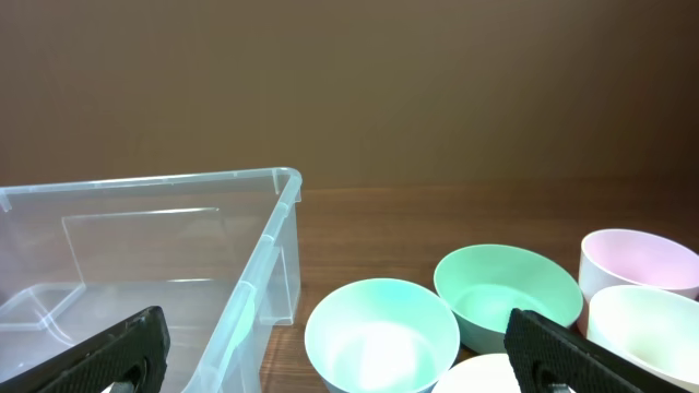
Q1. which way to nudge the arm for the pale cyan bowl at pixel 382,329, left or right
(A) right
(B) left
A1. A

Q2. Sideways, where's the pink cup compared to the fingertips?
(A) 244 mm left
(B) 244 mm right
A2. B

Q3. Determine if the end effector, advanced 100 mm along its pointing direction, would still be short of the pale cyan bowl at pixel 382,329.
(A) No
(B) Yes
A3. B

